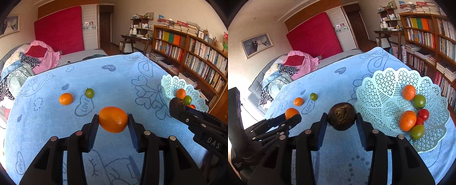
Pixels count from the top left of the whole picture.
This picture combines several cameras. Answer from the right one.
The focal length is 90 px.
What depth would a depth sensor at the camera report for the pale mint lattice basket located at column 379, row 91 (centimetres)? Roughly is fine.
21 centimeters.
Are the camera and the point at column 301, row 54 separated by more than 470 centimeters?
No.
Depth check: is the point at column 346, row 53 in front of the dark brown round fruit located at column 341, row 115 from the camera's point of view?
No.
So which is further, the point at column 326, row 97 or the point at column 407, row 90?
The point at column 326, row 97.
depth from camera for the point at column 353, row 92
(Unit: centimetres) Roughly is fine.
29 centimeters.
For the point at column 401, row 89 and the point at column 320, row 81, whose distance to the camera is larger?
The point at column 320, row 81.
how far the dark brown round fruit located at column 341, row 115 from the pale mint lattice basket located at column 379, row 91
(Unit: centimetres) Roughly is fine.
14 centimeters.
